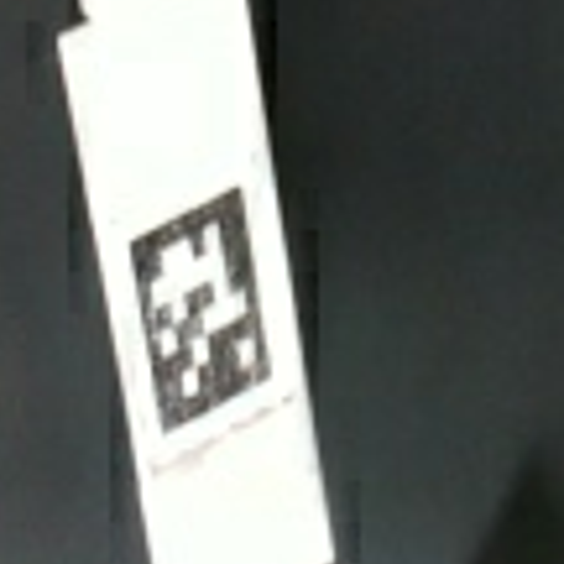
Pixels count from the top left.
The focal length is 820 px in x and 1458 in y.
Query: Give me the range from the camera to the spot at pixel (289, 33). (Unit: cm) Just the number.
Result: 16.6
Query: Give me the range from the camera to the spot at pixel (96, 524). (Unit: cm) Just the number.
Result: 17.0
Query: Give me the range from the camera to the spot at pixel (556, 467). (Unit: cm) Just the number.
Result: 18.2
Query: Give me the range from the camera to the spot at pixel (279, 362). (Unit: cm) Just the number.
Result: 14.1
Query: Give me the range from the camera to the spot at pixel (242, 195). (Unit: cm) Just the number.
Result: 13.8
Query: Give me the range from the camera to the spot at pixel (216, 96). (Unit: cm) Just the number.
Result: 13.6
